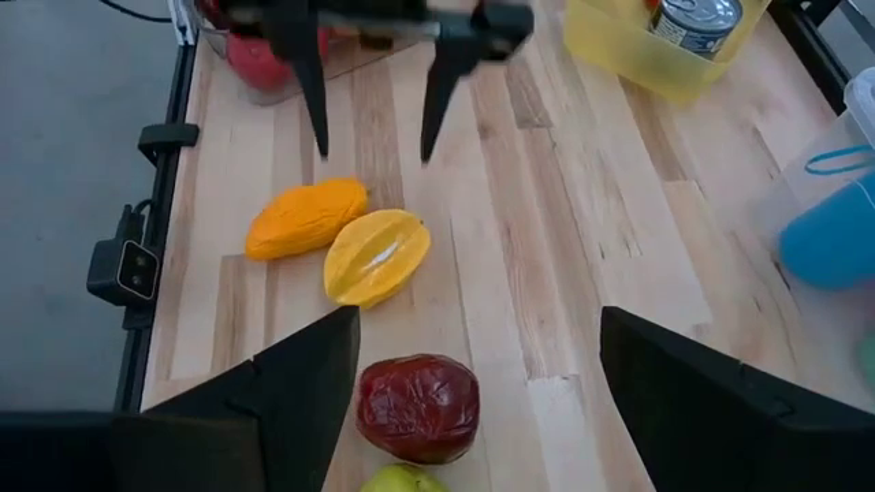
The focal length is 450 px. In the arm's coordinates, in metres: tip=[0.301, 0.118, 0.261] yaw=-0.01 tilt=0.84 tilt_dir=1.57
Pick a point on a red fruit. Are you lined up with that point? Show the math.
Red fruit: pixel (417, 412)
Spot straight below the gripper: (457, 420)
Gap right in the picture ≈ -0.026 m
Gap up in the picture ≈ 0.006 m
Picture right, in the arm's axes = (cos(yaw), sin(yaw)) = (cos(-0.01), sin(-0.01)) = (1.000, -0.010)
Picture up, in the arm's axes = (-sin(yaw), cos(yaw)) = (0.010, 1.000)
Move = gap right × picture right + gap up × picture up = -0.026 × (1.000, -0.010) + 0.006 × (0.010, 1.000) = (-0.026, 0.006) m
Target = tip + move = (0.301, 0.118) + (-0.026, 0.006) = (0.275, 0.124) m
Length of the move = √((-0.026)² + 0.006²) = 0.027 m
Lined up (within 0.02 m)? 0.027 ≥ 0.02, so no
